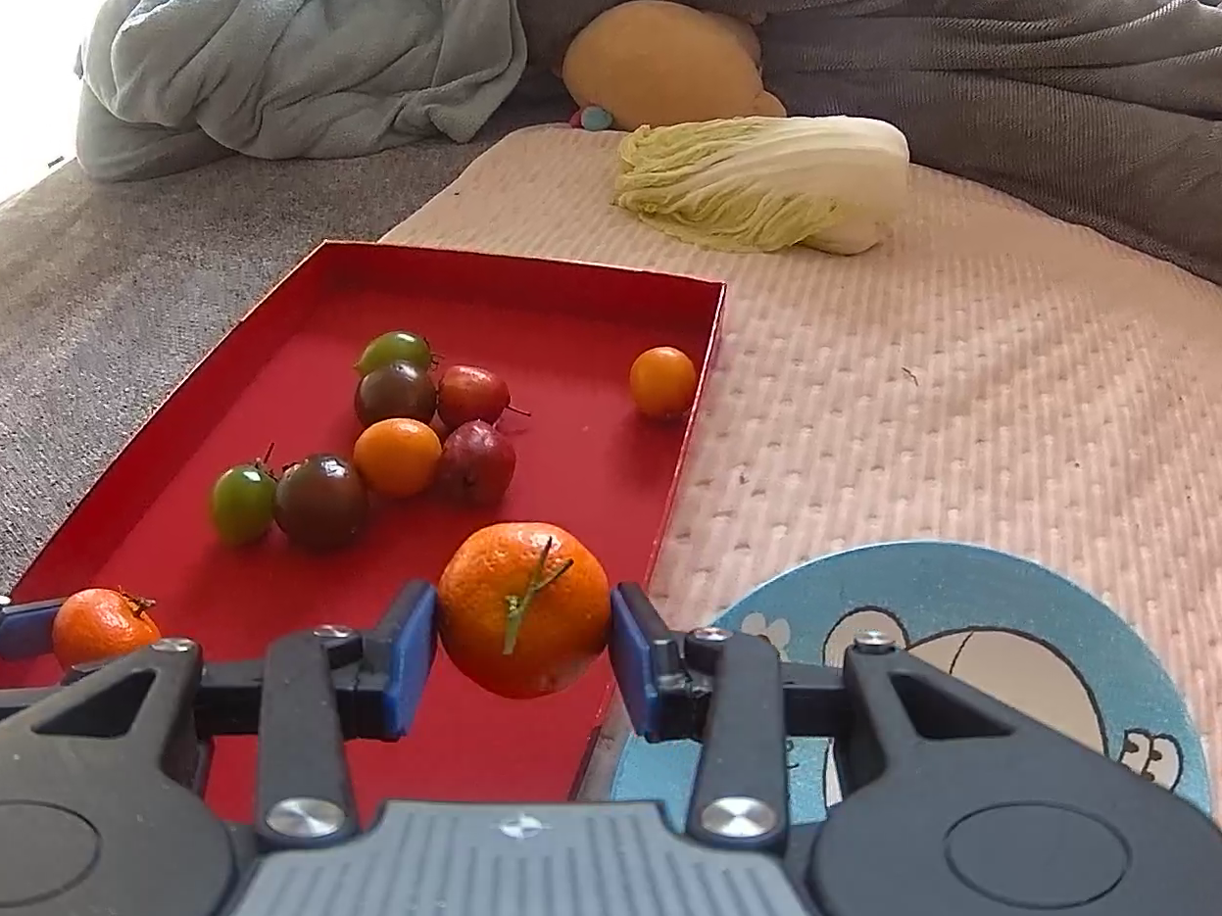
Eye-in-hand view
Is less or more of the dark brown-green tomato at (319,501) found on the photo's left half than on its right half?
More.
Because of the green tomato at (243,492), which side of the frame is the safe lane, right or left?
Right.
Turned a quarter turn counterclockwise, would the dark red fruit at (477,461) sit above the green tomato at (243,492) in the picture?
Yes.
